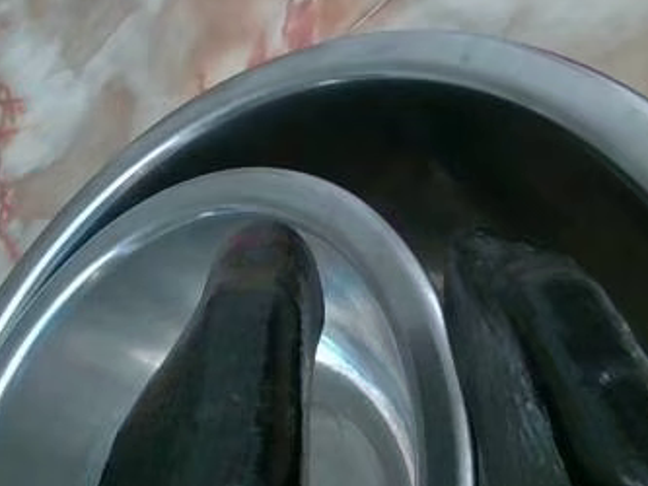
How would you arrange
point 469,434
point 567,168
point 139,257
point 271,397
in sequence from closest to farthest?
point 271,397, point 469,434, point 567,168, point 139,257

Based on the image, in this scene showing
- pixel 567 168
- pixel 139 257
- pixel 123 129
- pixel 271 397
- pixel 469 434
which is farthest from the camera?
pixel 123 129

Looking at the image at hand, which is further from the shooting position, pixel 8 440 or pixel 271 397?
pixel 8 440

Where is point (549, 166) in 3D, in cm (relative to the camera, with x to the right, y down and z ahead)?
(3.5, -1.2, 12.3)

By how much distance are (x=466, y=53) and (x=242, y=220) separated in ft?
0.16

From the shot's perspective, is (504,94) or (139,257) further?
(139,257)

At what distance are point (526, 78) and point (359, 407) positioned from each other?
6.3 cm

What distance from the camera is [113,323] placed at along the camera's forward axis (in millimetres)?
158

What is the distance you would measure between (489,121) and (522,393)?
6.7cm

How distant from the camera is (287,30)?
238 millimetres

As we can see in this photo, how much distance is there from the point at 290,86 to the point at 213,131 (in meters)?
0.02

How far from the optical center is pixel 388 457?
0.13 metres

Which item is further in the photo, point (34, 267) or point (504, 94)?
point (34, 267)

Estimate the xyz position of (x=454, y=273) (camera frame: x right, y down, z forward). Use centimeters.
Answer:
(1.5, 0.4, 9.5)

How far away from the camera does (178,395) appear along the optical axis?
67 mm

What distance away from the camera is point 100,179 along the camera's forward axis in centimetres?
17.0

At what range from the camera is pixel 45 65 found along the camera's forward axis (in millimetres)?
342

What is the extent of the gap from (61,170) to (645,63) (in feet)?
0.68

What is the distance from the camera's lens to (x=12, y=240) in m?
0.28

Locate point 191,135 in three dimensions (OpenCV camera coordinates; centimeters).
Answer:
(-2.8, -2.2, 16.1)

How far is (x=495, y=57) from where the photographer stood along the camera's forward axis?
0.13 meters

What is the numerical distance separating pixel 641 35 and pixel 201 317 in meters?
0.12

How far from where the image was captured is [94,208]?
0.17 meters
